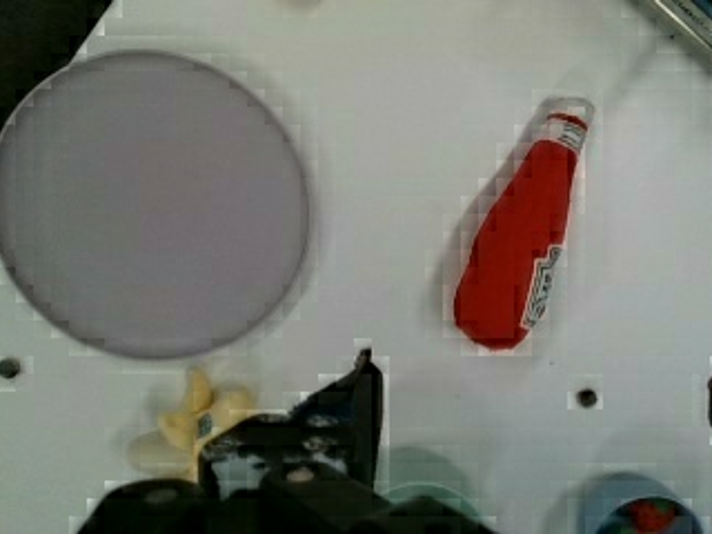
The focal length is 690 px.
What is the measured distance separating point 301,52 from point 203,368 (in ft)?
0.85

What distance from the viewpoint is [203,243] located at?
1.795 feet

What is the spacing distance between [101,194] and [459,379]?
31.2cm

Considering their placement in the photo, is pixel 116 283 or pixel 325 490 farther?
pixel 116 283

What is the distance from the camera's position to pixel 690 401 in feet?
1.74

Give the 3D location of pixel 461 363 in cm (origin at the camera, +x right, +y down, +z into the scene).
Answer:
(8.5, 7.8, 55.4)

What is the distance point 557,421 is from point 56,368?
0.40 meters

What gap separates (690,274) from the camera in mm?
539

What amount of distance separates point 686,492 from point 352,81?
1.359ft

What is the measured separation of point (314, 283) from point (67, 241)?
0.19 meters

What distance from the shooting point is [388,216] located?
0.55 m

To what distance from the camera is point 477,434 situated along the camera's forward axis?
55.0 centimetres

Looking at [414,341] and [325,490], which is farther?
[414,341]

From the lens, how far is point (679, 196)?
1.783 ft

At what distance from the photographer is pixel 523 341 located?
551mm

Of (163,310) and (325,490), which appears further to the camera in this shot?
(163,310)

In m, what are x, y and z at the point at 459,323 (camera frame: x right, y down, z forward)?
(0.081, 0.045, 0.540)

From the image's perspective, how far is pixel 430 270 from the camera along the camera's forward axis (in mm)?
553

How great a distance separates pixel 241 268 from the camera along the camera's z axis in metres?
0.55

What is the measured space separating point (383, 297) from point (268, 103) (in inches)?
6.90

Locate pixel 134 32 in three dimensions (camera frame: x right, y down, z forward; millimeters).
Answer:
(-163, -174, 527)
